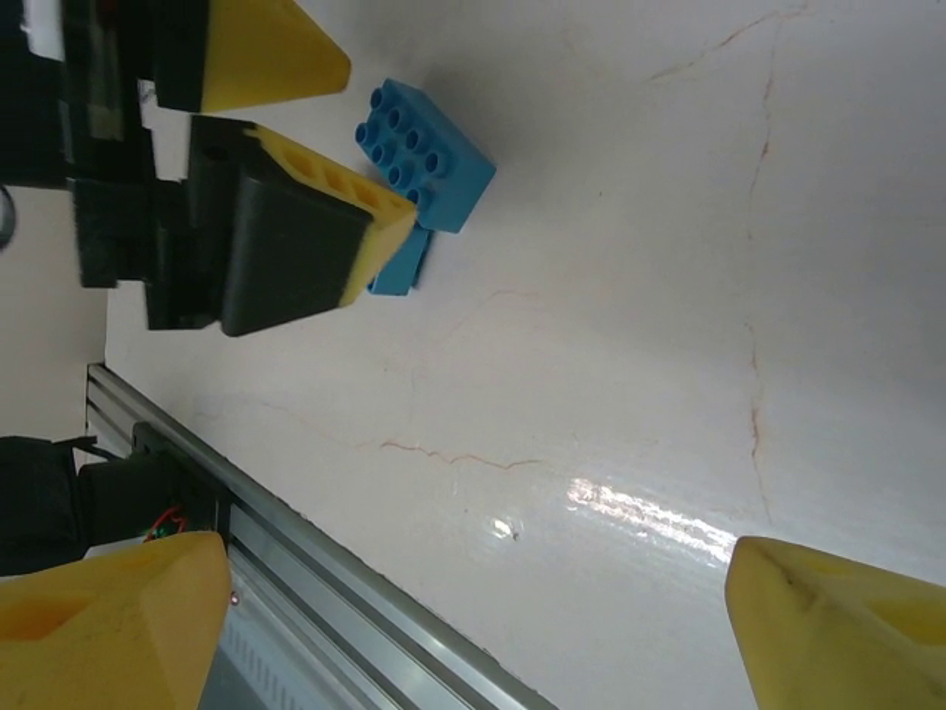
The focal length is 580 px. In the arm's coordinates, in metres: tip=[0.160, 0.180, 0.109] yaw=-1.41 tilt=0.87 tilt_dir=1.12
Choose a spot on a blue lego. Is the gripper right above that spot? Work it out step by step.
Blue lego: at (424, 156)
Going straight down, the gripper lands at: (722, 472)
Offset right in the image: about -0.108 m
Offset up in the image: about 0.109 m
Image right, in the arm's axes = (cos(yaw), sin(yaw)) = (cos(-1.41), sin(-1.41)) = (0.160, -0.987)
Image up, in the arm's axes = (-sin(yaw), cos(yaw)) = (0.987, 0.160)
Move = offset right * image right + offset up * image up = -0.108 * (0.160, -0.987) + 0.109 * (0.987, 0.160) = (0.090, 0.124) m
Goal = tip + move = (0.160, 0.180) + (0.090, 0.124) = (0.250, 0.304) m
Length of the move = sqrt(0.090^2 + 0.124^2) = 0.153 m
Lined up (within 0.02 m)? 0.153 >= 0.02, so no
